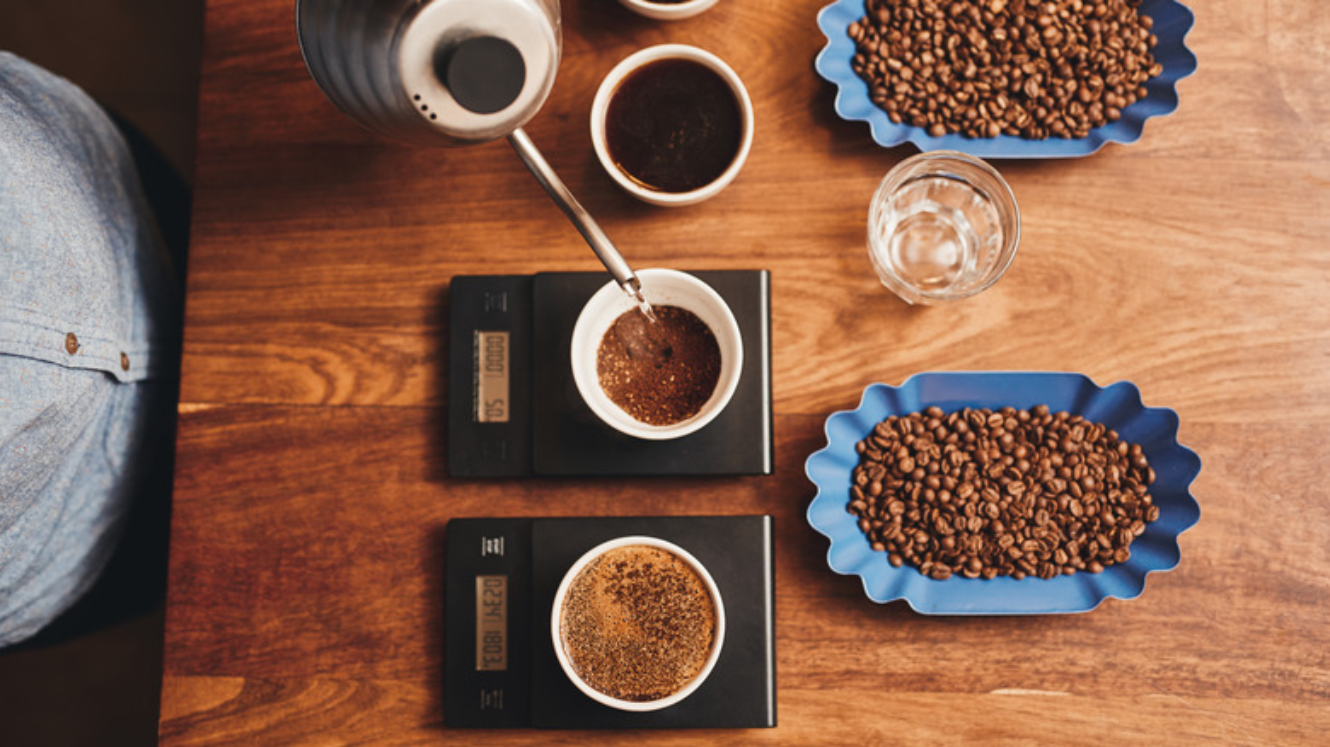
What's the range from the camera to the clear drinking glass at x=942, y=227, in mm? About 632 mm
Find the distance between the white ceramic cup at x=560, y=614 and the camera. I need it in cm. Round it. About 55 cm
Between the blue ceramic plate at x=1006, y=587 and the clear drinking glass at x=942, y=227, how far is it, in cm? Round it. About 22 cm
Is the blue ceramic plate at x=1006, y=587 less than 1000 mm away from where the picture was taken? Yes
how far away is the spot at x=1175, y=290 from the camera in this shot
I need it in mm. About 613 mm
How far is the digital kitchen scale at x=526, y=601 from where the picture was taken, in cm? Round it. About 59 cm
